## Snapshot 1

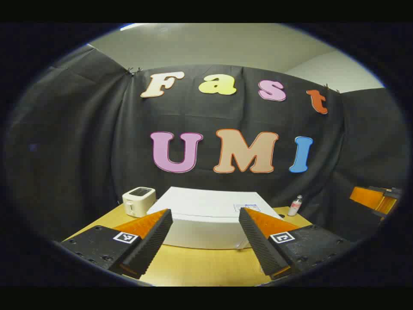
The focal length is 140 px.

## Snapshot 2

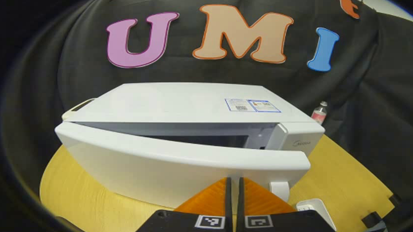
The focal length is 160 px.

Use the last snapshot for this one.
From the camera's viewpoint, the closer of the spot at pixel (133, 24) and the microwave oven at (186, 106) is the microwave oven at (186, 106).
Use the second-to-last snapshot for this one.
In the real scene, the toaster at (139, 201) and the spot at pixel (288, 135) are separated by thirty-six inches, point to point.
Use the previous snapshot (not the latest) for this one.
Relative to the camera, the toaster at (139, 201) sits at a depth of twenty-two inches.
